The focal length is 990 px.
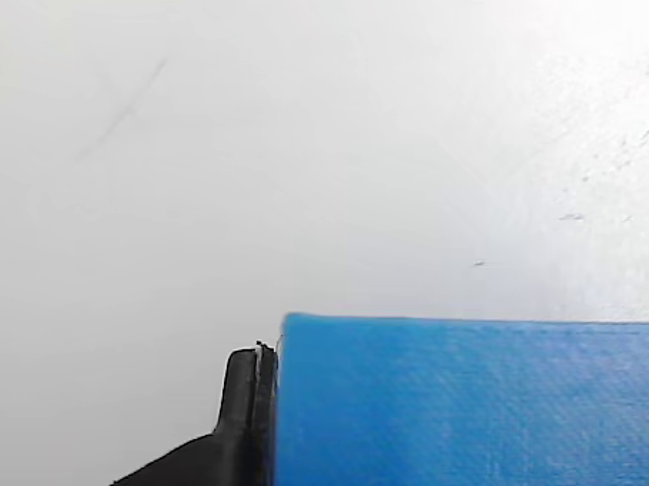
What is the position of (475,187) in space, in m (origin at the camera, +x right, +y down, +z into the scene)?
(0.024, -0.009, 0.159)

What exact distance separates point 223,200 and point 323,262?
19 mm

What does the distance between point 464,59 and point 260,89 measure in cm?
3.5

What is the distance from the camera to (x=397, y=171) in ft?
0.52

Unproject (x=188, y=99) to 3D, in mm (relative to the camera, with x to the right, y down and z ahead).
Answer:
(-23, -24, 164)

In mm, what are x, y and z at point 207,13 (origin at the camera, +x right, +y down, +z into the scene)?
(-21, -40, 167)

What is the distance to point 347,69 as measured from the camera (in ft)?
0.54

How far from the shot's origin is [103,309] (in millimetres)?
159

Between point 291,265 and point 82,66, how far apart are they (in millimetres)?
52

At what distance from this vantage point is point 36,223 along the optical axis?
16.2 cm

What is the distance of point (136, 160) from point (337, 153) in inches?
1.34

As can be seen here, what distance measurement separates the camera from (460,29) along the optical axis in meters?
0.16

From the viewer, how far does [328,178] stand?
16.0 centimetres

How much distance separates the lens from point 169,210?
161mm

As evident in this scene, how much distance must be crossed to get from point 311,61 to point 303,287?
0.125 ft

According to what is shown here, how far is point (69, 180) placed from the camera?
0.535 feet

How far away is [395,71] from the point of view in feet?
0.54

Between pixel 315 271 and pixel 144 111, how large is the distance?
40 millimetres
